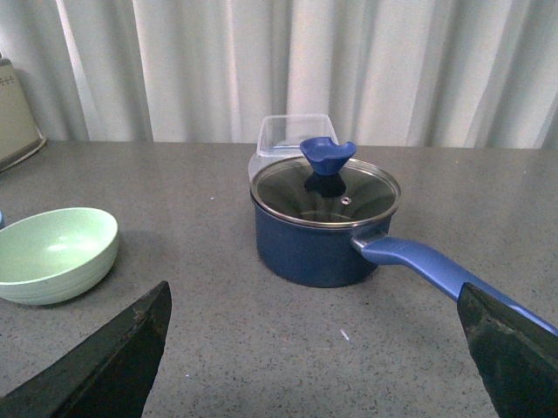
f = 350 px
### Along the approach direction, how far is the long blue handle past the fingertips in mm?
110 mm

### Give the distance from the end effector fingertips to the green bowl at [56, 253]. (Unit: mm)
410 mm

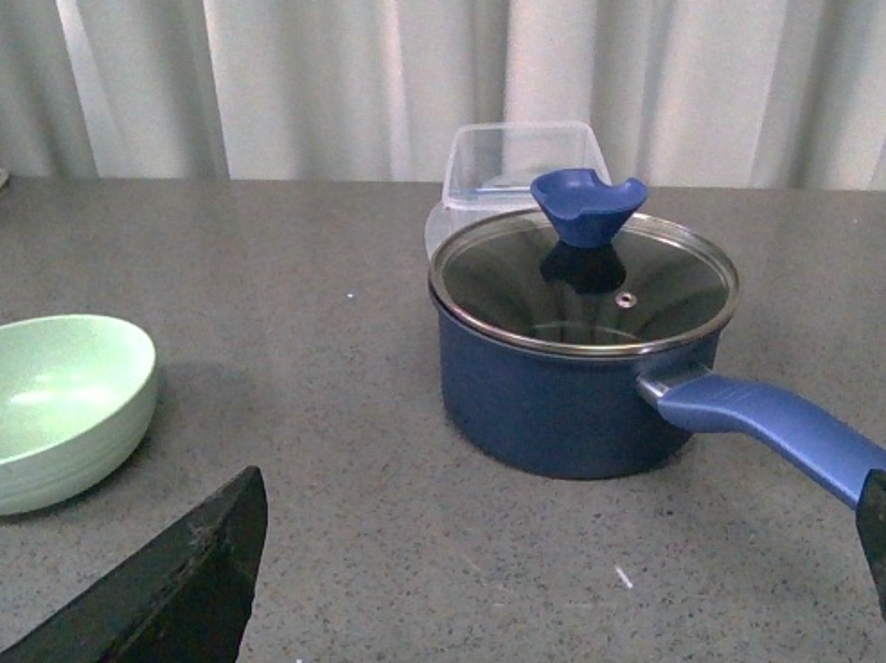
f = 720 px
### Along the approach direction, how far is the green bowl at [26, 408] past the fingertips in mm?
251 mm

